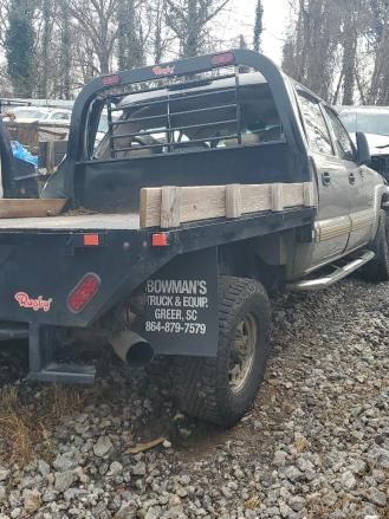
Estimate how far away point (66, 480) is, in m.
2.869
